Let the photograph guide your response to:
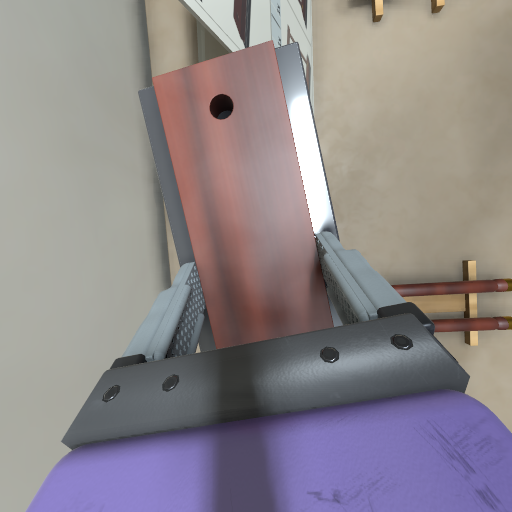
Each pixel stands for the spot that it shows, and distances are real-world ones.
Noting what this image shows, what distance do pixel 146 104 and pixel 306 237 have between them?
0.151m

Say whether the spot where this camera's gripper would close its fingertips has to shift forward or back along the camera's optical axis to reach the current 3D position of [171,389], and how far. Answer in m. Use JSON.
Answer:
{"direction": "back", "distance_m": 0.094}

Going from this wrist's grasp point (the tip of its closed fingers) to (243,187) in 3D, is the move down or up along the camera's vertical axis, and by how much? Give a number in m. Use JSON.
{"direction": "up", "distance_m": 0.050}

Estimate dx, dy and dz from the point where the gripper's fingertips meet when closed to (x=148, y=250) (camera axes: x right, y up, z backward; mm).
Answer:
(-181, 16, -218)

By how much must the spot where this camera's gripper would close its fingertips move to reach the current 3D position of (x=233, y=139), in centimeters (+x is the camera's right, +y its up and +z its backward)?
(-1.6, 8.1, 1.2)

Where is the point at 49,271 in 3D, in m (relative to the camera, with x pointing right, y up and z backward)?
(-0.191, -0.014, -0.206)

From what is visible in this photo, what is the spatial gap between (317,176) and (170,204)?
10.9cm

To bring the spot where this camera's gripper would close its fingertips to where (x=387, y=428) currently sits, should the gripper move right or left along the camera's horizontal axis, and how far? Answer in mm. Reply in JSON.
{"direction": "right", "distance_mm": 22}

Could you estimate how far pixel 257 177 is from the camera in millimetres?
142

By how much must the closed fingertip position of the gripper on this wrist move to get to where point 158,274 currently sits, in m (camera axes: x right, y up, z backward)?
(-0.176, -0.027, -0.244)

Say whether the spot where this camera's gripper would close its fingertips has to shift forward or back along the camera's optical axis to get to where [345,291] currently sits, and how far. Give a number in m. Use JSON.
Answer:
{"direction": "back", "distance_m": 0.061}

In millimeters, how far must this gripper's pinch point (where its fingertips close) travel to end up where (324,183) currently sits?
74

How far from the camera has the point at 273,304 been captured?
146mm

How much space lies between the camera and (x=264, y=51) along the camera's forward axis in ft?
0.449

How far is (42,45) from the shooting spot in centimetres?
21.5

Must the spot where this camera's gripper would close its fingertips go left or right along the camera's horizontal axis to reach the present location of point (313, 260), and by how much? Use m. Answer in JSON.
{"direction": "right", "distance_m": 0.035}

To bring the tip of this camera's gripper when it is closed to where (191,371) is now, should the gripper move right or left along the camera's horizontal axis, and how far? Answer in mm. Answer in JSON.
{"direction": "left", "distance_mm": 20}

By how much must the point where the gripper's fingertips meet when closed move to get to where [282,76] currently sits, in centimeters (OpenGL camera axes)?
(1.7, 13.0, 0.0)

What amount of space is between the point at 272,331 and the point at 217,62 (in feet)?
0.574

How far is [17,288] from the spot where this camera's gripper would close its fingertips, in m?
0.197
